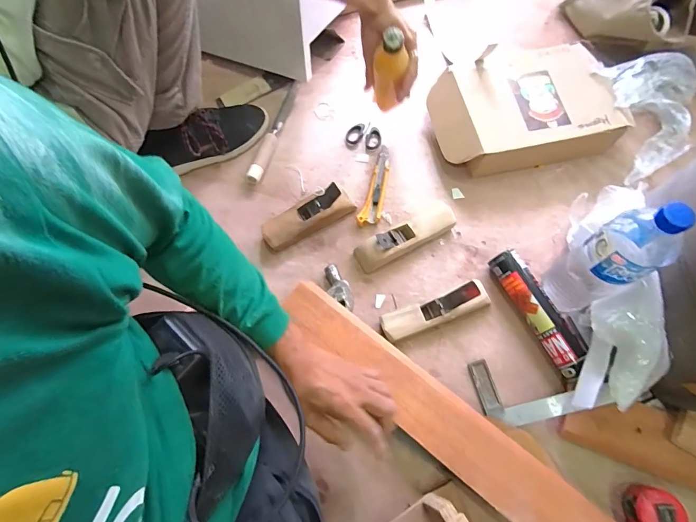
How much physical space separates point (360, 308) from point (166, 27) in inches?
19.07

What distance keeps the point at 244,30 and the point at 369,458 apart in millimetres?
822

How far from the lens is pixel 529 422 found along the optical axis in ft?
1.750

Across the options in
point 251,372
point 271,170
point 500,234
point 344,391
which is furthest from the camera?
point 271,170

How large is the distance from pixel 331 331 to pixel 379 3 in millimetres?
477

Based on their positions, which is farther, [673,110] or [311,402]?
[673,110]

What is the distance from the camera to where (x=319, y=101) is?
0.794m

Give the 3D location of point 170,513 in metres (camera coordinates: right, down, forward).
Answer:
(-0.135, 0.192, 0.284)

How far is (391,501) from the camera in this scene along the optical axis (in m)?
0.513

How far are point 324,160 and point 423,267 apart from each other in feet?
0.934

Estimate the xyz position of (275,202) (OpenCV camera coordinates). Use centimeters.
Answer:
(-13.7, -10.9, 69.9)

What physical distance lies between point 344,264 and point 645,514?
1.731 ft

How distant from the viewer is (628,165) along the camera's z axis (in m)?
0.665

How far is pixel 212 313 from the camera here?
0.409 metres

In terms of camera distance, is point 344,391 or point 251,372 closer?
point 251,372

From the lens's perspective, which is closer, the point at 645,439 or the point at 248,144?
the point at 645,439

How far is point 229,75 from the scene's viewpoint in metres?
0.808

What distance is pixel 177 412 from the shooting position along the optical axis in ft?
1.039

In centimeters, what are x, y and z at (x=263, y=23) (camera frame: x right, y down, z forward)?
(-16.9, -47.3, 74.4)

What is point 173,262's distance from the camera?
37.6 centimetres

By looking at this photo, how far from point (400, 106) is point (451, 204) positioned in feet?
0.760

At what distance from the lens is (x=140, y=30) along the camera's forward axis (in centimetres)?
46.9

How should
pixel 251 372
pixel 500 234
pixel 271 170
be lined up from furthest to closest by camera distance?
pixel 271 170
pixel 500 234
pixel 251 372
